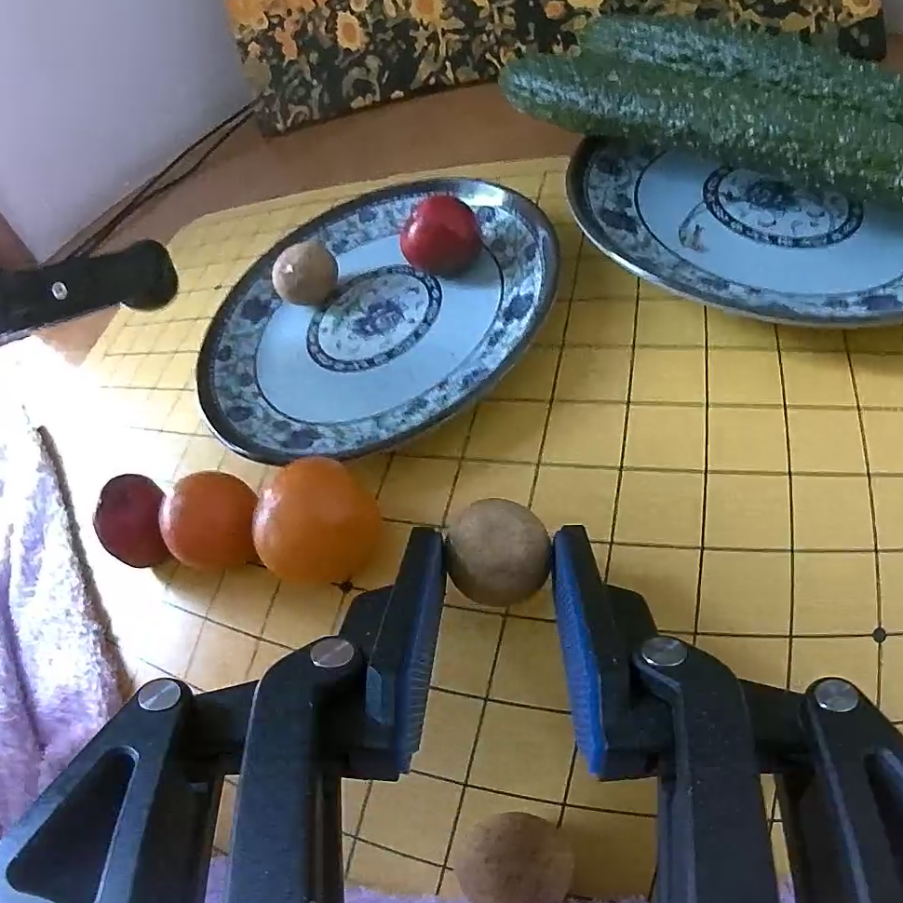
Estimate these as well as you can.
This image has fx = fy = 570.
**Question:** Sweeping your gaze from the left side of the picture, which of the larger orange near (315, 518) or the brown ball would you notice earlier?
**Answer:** the larger orange

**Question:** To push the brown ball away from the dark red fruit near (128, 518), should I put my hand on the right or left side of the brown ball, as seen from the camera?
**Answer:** left

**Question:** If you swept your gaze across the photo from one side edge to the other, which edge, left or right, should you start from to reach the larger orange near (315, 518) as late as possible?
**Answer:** right

